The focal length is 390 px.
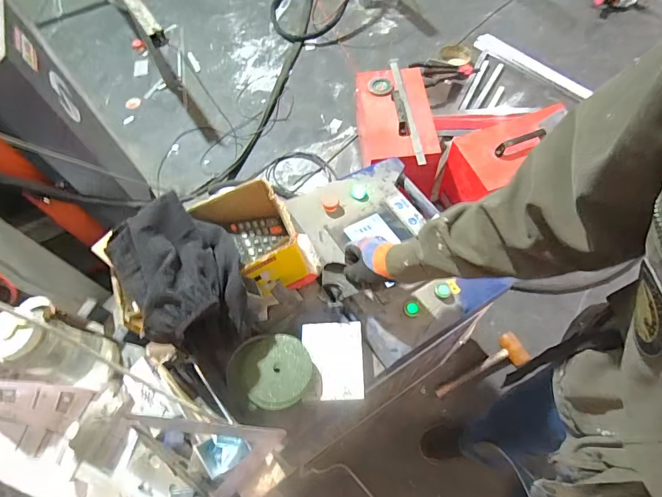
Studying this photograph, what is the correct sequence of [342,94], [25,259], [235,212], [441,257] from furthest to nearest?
[342,94] > [25,259] > [235,212] > [441,257]

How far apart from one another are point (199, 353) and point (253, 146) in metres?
1.292

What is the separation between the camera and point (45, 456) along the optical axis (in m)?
0.639

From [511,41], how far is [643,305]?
223.0 cm

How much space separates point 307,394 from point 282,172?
1.223 meters

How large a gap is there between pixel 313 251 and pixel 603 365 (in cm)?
48.5

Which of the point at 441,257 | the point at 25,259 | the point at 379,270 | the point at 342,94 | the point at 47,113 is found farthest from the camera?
the point at 342,94

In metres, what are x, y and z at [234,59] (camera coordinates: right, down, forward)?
(-0.489, -0.965, 2.078)

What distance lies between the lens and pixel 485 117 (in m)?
1.717

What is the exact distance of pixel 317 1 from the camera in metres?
2.446

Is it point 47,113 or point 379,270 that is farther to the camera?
point 47,113

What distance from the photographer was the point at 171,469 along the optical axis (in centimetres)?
58.6

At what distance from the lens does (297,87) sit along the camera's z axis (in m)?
1.902

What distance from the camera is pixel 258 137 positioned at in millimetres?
1756

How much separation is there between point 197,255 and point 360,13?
2.092 meters

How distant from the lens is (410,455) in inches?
45.67

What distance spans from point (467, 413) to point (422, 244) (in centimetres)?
89.6

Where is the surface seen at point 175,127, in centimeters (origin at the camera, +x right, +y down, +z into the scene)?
(-70.8, -54.8, 185.7)

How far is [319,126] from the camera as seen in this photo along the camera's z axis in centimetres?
182.5

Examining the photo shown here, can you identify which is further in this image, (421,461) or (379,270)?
(421,461)

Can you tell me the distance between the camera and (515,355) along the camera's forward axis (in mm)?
1236

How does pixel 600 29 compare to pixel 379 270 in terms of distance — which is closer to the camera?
pixel 379 270

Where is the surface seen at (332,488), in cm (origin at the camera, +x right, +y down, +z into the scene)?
(0.5, 69.0, 110.8)
